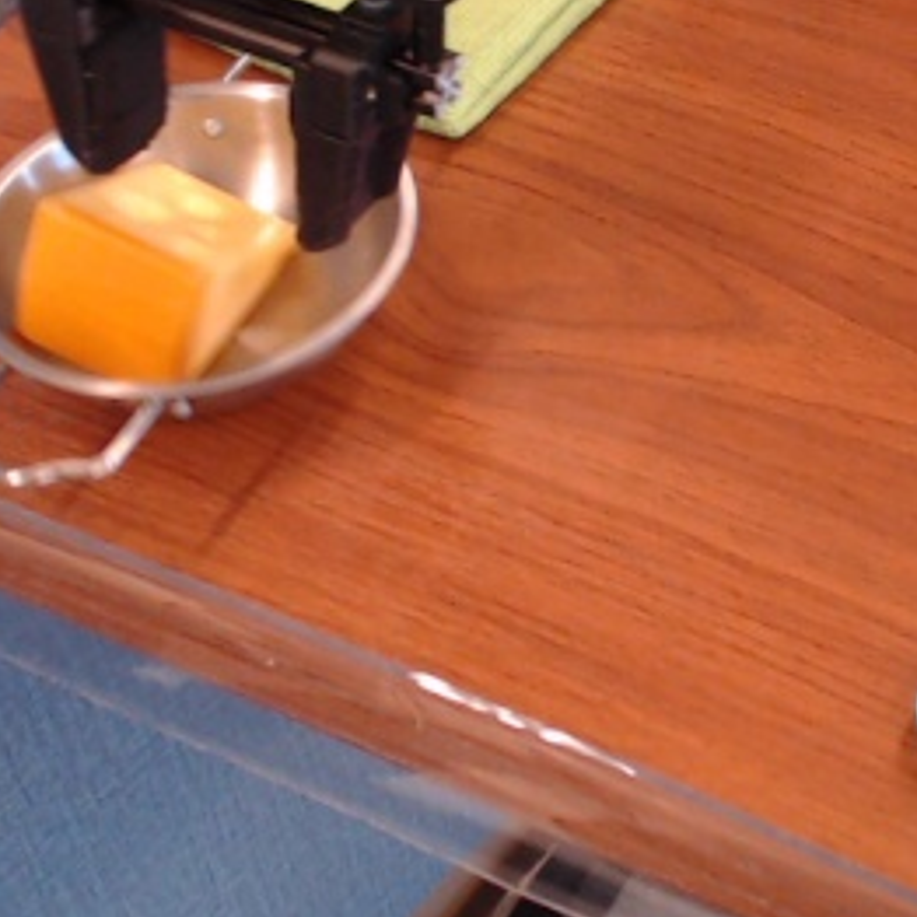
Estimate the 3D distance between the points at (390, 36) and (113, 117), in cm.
7.7
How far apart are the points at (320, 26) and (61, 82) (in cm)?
6.0
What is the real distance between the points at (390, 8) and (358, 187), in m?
0.037
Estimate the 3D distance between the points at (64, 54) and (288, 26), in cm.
5.0
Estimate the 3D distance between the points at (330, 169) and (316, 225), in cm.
1.6
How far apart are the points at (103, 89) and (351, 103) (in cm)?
6.8
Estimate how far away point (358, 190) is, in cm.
42.1
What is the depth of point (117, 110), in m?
0.446
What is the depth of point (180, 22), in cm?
42.2
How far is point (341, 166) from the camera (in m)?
0.414
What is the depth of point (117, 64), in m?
0.440
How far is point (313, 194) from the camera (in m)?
0.422
